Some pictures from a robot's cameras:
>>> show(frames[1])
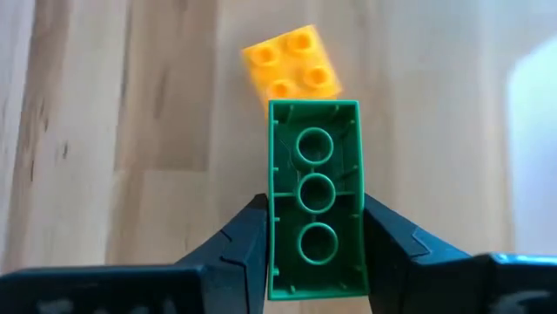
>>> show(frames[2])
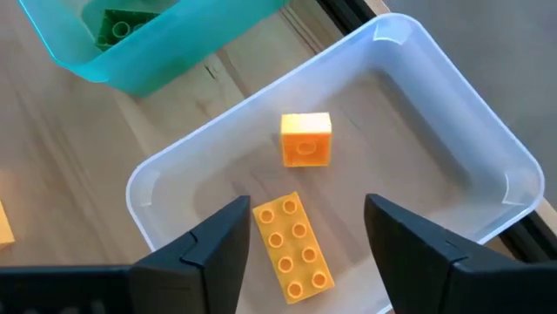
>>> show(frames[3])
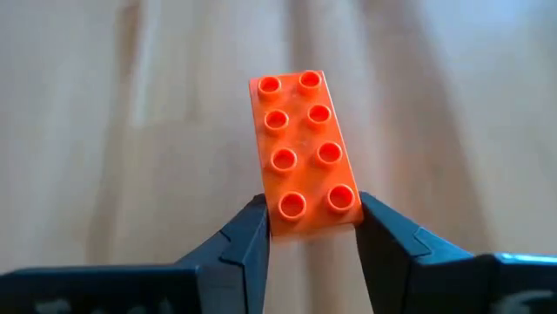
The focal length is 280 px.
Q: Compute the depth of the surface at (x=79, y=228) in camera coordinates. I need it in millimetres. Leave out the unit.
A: 128
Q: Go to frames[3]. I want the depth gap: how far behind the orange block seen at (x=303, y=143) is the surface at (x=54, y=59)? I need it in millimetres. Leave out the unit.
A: 61
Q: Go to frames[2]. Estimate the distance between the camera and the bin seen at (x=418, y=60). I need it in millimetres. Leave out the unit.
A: 196
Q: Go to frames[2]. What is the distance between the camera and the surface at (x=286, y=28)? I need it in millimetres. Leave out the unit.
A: 233
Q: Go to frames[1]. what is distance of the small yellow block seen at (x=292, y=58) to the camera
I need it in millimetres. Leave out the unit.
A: 117
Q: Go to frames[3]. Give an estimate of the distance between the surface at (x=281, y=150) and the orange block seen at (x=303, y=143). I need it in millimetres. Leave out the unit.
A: 10
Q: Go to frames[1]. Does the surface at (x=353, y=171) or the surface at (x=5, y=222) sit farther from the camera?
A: surface at (x=5, y=222)
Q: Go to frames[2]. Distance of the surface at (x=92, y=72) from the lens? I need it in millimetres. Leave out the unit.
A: 169
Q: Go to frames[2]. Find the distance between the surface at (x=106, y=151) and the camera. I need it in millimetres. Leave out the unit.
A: 218
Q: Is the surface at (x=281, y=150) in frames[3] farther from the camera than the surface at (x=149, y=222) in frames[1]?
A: No.
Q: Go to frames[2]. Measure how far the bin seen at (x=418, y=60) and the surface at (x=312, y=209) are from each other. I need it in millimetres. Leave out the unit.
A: 128
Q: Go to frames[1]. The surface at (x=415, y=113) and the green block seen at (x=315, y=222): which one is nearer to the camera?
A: green block seen at (x=315, y=222)
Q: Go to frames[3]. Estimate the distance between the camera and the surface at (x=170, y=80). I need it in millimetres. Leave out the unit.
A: 158
